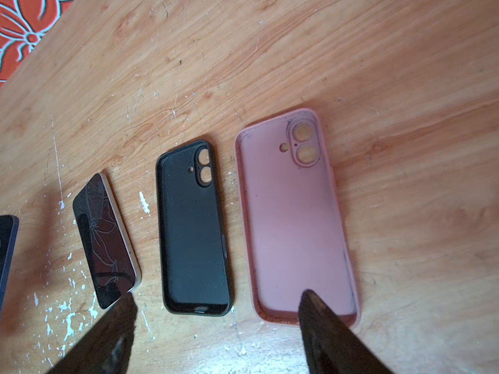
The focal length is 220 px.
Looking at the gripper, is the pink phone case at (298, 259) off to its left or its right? Relative to the end effector, the pink phone case at (298, 259) falls on the right.
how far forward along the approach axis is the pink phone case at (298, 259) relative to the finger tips Looking down the gripper's axis, the fingertips are behind the pink phone case at (298, 259) by 6.3 centimeters.
